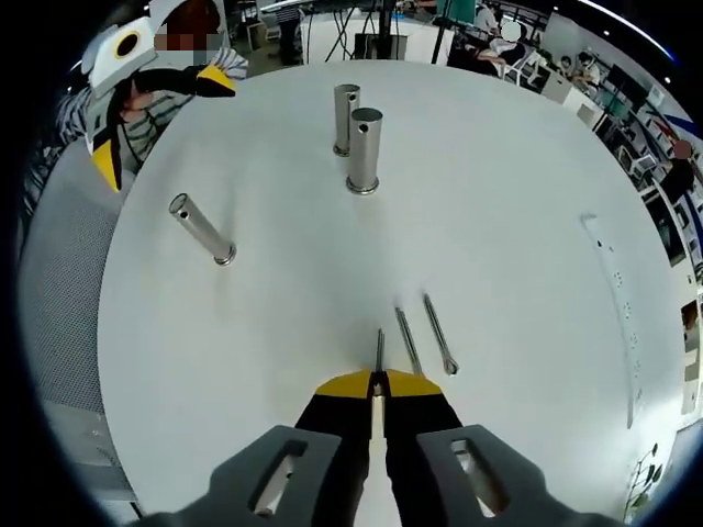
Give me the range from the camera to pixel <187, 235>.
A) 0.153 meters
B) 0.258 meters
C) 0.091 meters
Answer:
A
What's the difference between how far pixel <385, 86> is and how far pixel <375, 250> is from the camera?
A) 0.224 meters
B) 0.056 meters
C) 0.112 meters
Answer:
C
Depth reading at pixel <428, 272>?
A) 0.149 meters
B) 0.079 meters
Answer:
A
